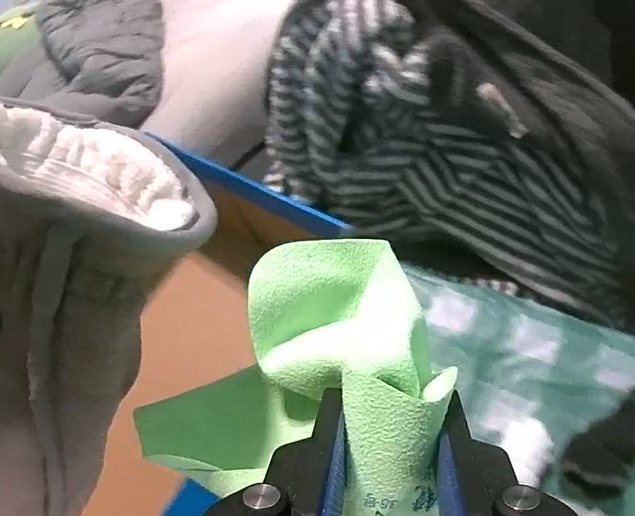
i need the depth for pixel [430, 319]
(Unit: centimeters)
36.3 cm.
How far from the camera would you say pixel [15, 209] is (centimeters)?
9.9 cm.
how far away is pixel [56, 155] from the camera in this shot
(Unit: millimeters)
135 mm.
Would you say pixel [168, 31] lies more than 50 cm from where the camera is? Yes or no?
Yes.
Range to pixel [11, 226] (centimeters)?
10.4 cm.
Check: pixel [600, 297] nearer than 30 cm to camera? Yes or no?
No.
